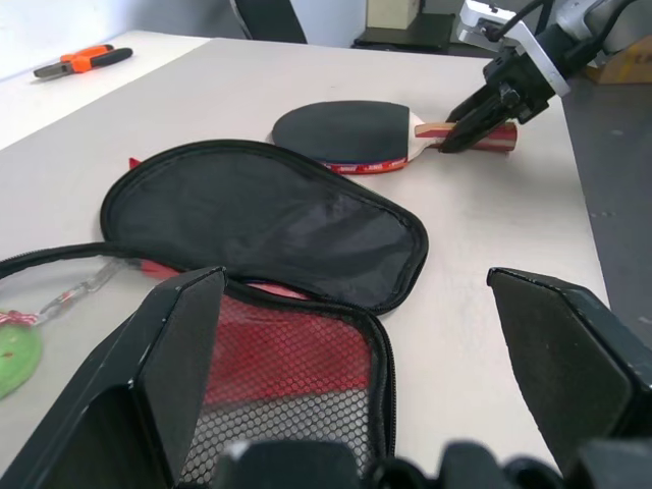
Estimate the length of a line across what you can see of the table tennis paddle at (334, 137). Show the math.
True size ~ 18.3 cm
Opposite edges: (272, 137), (444, 137)
Size in pixels = 444 - 272 = 172 px
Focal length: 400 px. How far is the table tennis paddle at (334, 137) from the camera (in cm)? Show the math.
Distance = focal length * true size / size in pixels = 400 * 18.3 / 172 = 42.6 cm
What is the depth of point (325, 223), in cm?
31.3
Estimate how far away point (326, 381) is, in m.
0.220
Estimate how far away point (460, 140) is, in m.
0.397
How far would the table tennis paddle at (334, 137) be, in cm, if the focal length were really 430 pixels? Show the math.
Distance = focal length * true size / size in pixels = 430 * 18.3 / 172 = 45.8 cm
